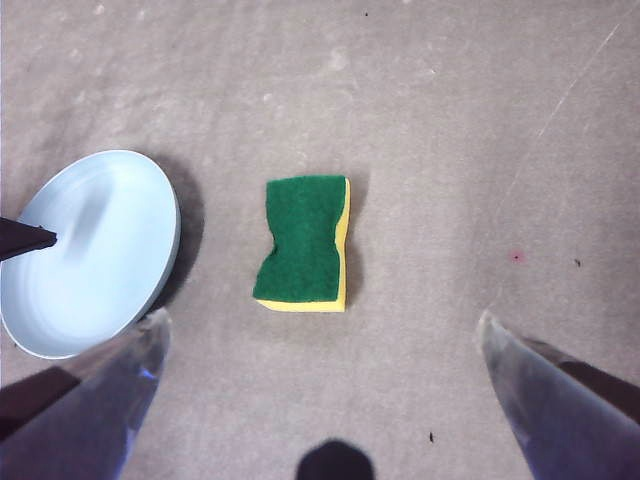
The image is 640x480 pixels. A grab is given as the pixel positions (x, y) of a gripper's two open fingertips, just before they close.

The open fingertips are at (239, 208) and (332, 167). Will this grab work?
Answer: No

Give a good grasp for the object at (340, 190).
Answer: [[265, 249], [361, 246]]

